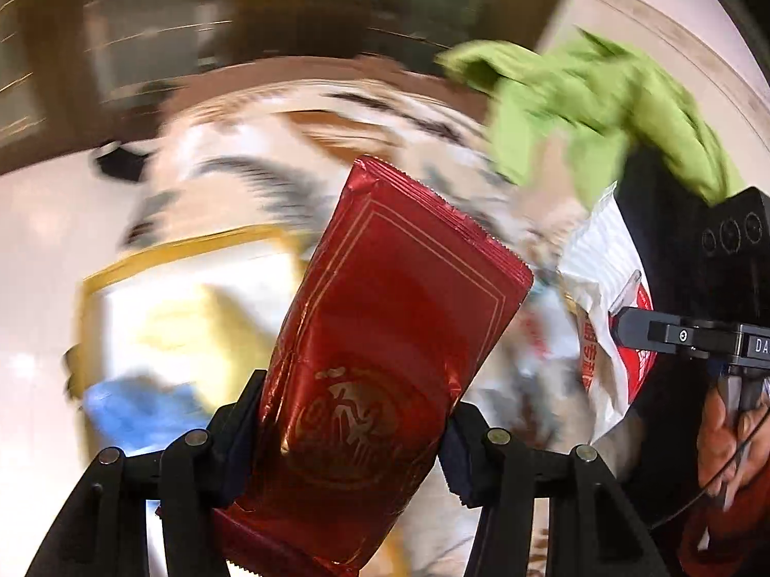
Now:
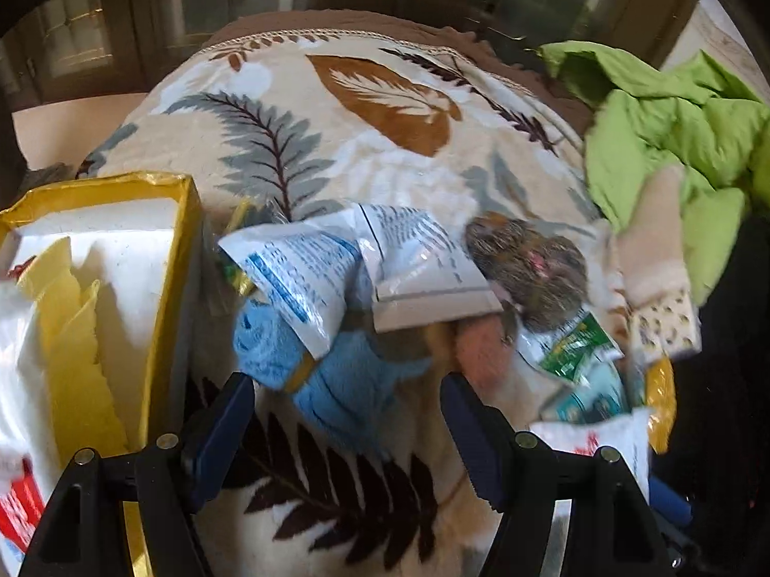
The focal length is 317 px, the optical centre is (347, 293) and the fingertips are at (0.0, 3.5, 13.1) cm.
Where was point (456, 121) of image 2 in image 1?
[395, 147]
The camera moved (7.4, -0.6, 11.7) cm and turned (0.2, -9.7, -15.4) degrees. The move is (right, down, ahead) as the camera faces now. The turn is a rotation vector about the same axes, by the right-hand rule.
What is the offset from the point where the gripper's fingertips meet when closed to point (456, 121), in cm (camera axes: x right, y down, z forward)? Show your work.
In image 1: (395, 147)
Lens distortion: too large to triangulate
Estimated depth ≈ 22.0 cm
Right of the camera ≈ 8.9 cm
Down from the camera ≈ -14.0 cm
Offset = (right, down, depth) - fingertips = (8.9, -14.0, 22.0) - (0.0, 3.5, 13.1) = (8.9, -17.5, 8.9) cm
Between the fingers? no
